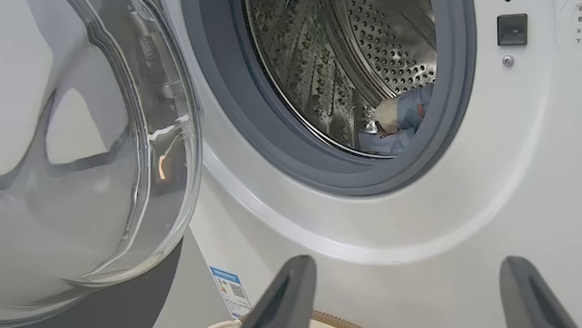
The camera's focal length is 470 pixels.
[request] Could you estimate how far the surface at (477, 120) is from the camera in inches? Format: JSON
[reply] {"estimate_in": 13.7}
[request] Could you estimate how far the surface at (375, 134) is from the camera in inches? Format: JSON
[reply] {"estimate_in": 24.6}
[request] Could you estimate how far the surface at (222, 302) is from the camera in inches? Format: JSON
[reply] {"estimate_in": 32.9}
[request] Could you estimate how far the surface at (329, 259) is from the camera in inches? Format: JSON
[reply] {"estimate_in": 20.7}
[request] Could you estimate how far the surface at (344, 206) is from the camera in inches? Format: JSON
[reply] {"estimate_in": 19.8}
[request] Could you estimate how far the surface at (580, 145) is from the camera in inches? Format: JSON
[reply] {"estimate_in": 11.1}
